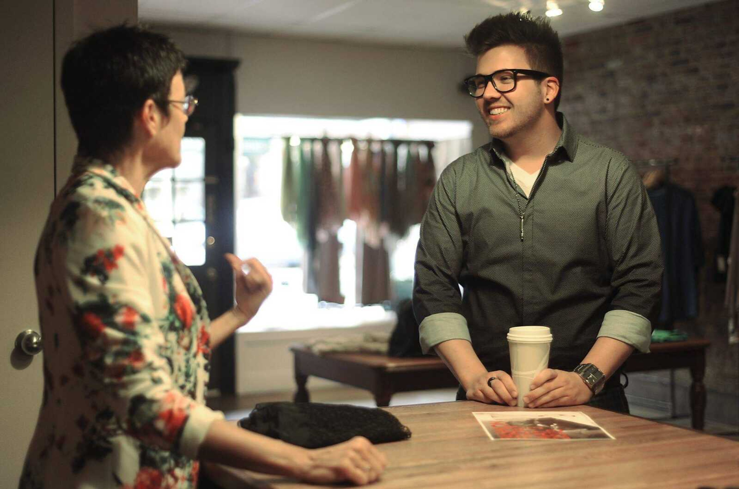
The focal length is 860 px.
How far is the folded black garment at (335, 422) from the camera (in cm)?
162.0
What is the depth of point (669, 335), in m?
5.512
